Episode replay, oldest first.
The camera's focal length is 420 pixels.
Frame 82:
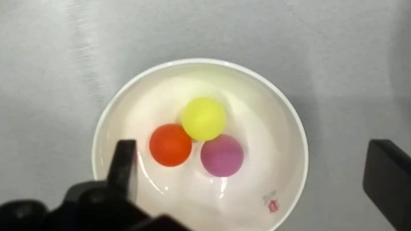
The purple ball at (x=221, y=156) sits 37.5 cm from the camera.
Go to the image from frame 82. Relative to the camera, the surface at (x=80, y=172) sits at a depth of 43.0 cm.
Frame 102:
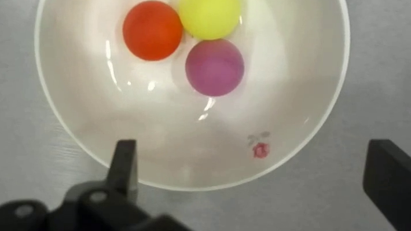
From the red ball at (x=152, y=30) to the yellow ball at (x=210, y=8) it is 3.8 cm.
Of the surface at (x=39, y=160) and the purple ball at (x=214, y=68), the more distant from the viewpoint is the surface at (x=39, y=160).
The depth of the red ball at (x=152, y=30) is 25.9 cm.
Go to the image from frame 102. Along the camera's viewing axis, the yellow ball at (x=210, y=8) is 25.4 cm out.
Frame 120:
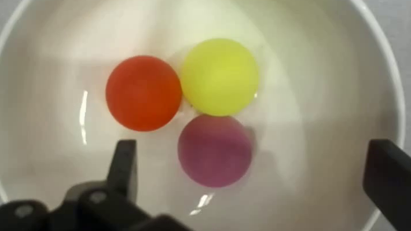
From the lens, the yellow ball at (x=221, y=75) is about 20.0 cm away.
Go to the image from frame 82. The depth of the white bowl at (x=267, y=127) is 38.8 cm.
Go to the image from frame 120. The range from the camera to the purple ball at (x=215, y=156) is 20.9 cm.
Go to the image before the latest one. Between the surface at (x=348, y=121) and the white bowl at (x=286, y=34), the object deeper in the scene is the surface at (x=348, y=121).
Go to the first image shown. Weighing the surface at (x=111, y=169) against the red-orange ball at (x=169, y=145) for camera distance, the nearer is the surface at (x=111, y=169).
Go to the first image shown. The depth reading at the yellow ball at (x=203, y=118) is 36.7 cm.
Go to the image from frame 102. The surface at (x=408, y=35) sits 30.6 cm from the camera.
